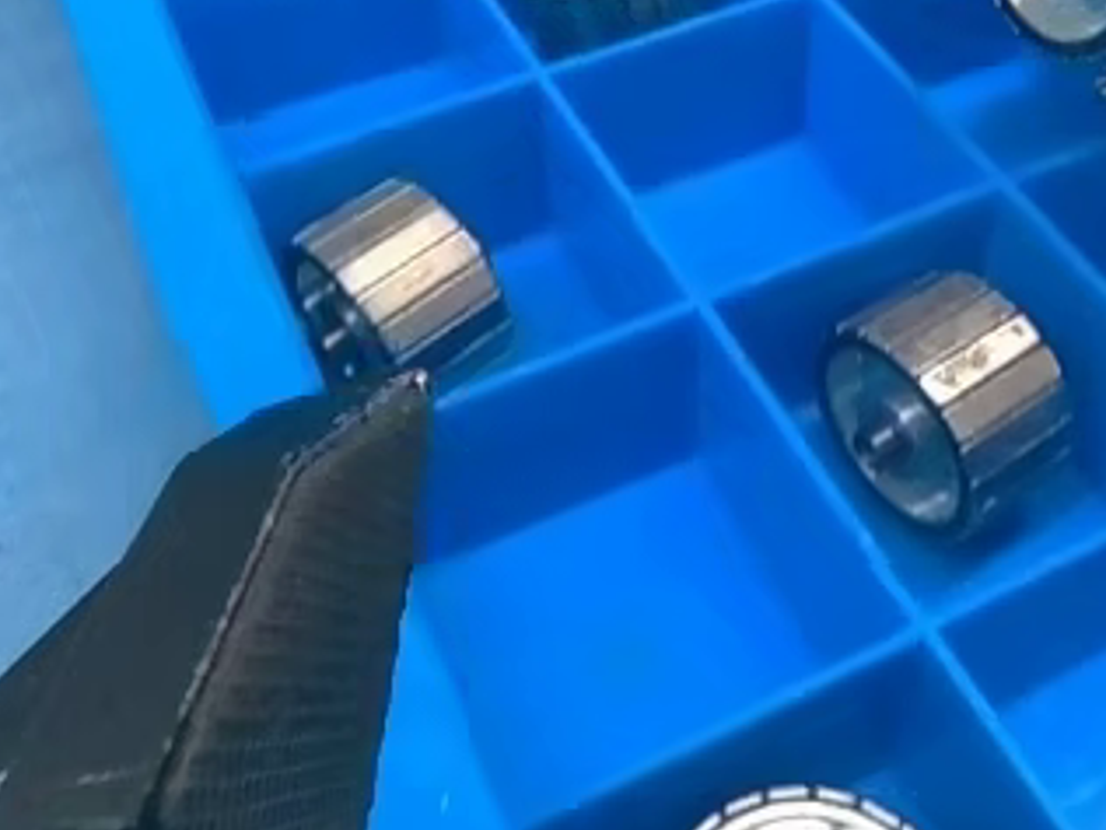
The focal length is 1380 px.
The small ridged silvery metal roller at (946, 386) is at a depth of 19.8 cm.
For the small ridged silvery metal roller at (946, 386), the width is 3.4 cm.
